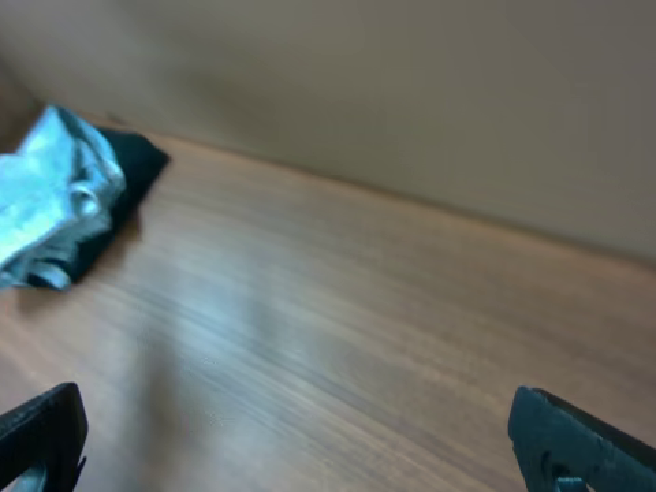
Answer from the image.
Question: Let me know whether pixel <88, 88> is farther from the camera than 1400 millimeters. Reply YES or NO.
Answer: NO.

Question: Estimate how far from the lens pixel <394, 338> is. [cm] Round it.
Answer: 42

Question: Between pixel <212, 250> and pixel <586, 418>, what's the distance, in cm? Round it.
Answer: 49

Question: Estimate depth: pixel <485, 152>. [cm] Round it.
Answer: 39

